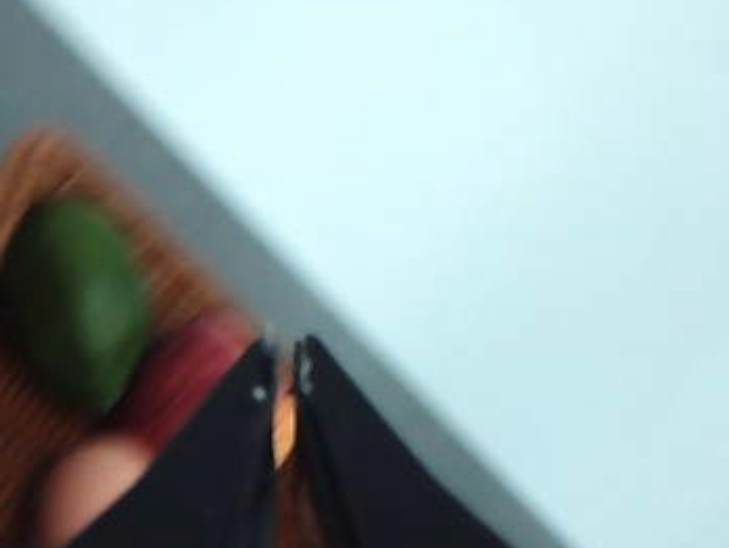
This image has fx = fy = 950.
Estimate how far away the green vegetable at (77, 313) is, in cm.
37.7
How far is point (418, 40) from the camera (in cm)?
69.1
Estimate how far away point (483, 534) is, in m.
0.08
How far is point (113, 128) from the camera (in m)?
0.69
